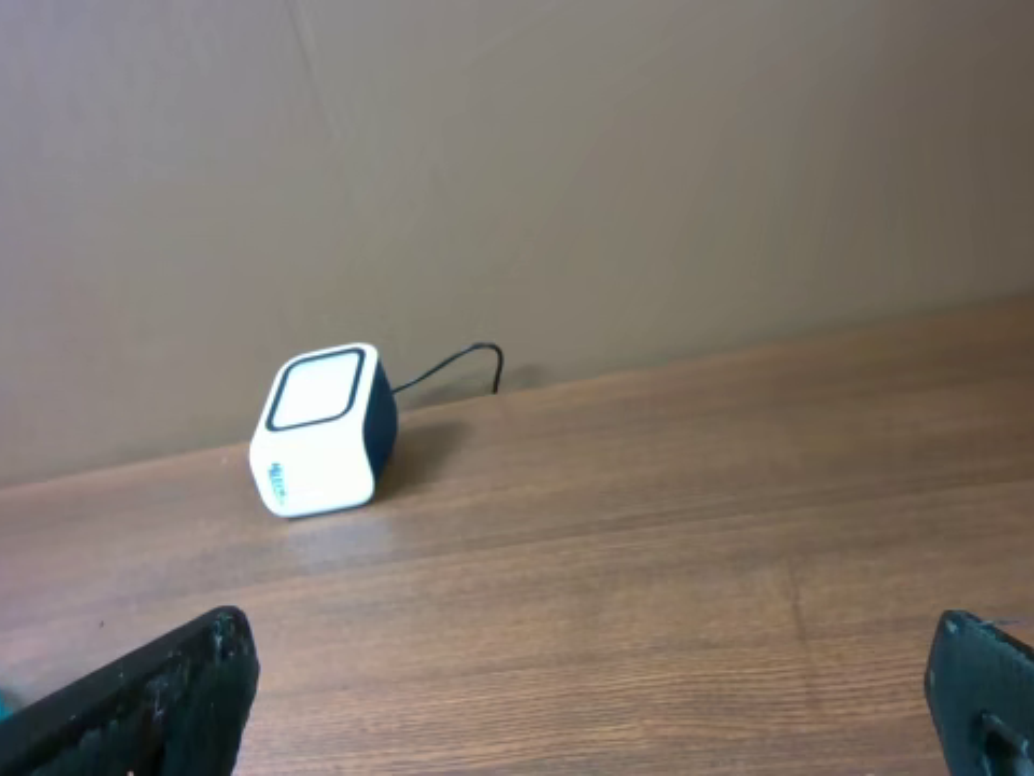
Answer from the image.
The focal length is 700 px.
In a left-to-right mirrored copy of this picture, which half holds the white barcode scanner: left or right?
right
Suppose the planner mirrors the frame horizontally. Which side, left or right, holds the white barcode scanner?
right
